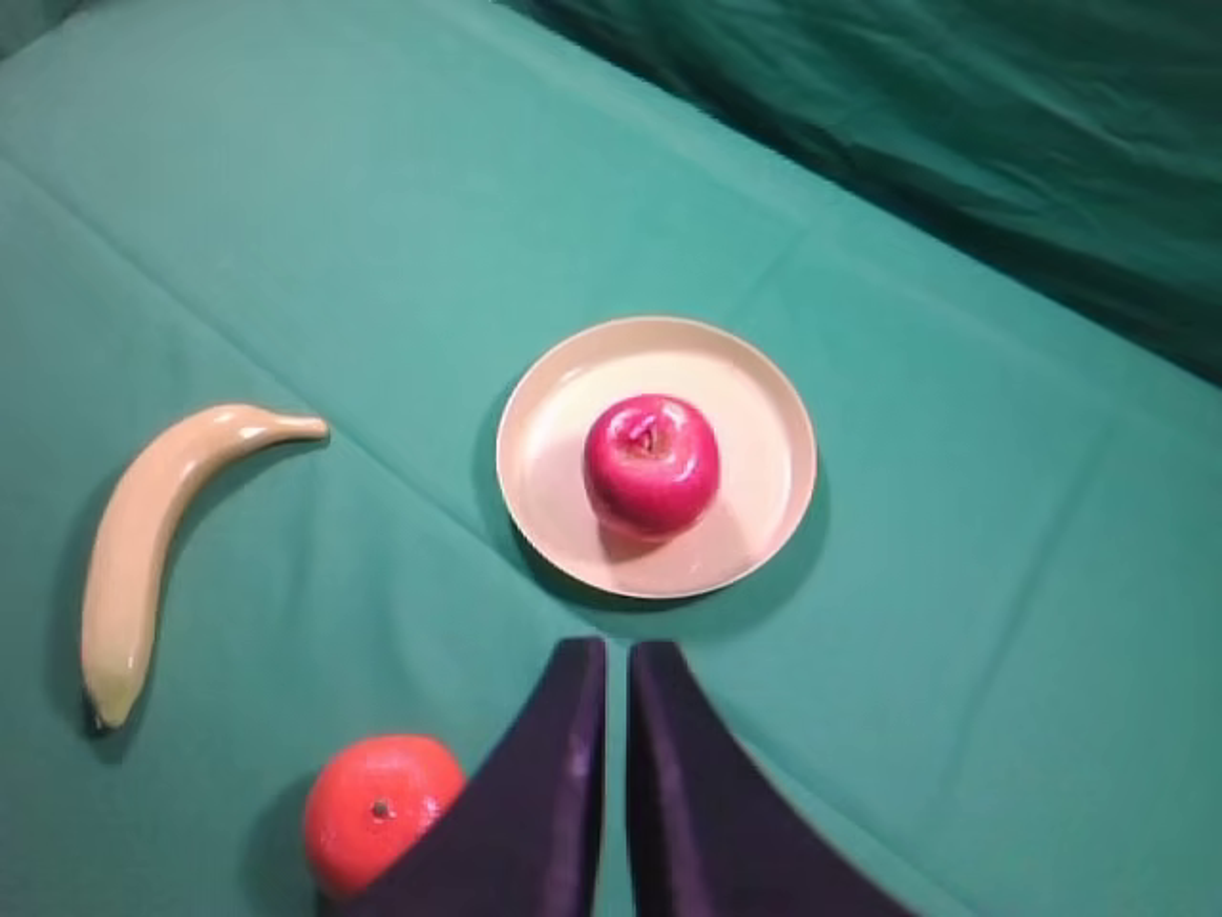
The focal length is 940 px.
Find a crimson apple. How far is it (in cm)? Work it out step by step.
Position in the image: (655, 463)
Opposite edges: (643, 395), (661, 537)
Apparent size = √((661 - 643)² + (537 - 395)²) = 143 px
Actual size ≈ 7.6 cm
Depth = focal length · actual size / apparent size = 940 · 7.6 / 143 = 50.0 cm
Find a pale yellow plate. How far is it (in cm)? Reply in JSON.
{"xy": [764, 411], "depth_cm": 56.9}
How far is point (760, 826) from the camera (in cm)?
7.7
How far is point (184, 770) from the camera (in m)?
0.476
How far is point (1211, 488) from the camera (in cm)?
55.0
